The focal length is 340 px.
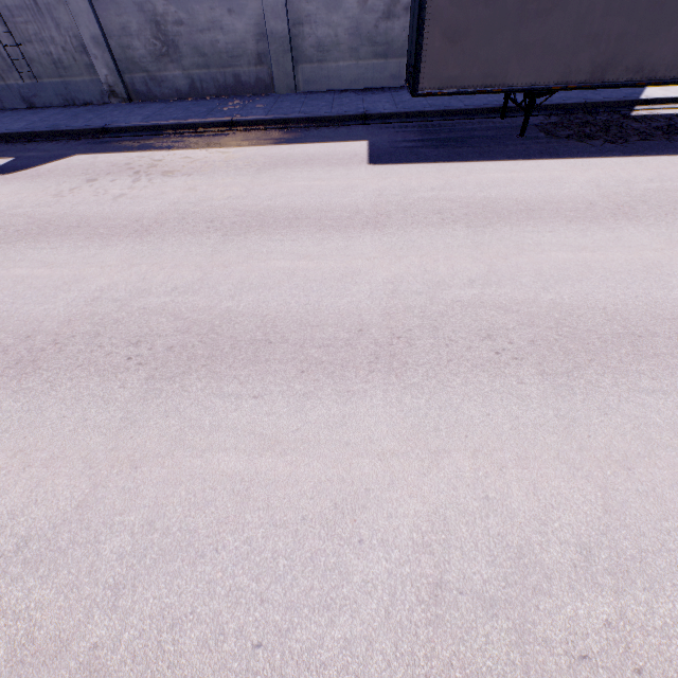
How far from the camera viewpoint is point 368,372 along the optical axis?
4.33m

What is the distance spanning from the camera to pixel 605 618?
101 inches

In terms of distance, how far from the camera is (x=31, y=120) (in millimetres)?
14578

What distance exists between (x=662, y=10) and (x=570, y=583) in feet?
42.5

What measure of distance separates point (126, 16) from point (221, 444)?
19.6 m

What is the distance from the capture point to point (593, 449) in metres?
3.48

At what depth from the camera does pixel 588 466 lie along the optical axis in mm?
3359

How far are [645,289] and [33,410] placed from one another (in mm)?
8674

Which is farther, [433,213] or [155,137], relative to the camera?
[155,137]

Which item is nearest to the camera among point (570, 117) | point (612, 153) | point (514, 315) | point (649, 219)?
point (514, 315)

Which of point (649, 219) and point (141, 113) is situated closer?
point (649, 219)

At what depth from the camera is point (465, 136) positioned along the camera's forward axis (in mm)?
10898

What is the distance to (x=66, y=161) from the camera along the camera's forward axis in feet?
36.5

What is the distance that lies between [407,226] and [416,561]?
5.90m

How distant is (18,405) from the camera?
13.9ft

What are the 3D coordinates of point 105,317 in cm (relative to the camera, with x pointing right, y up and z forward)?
(-370, 34, 538)

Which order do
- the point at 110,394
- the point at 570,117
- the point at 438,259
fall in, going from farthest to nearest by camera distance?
the point at 570,117, the point at 438,259, the point at 110,394

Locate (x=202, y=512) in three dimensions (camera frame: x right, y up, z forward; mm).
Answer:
(-1301, -1656, 3240)

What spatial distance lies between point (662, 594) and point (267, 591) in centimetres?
311

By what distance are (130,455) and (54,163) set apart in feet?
40.4

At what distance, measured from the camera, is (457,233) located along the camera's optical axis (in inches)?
262

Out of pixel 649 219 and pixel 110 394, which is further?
pixel 649 219

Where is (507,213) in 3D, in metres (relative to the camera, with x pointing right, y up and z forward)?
(3.55, 2.64, 7.12)
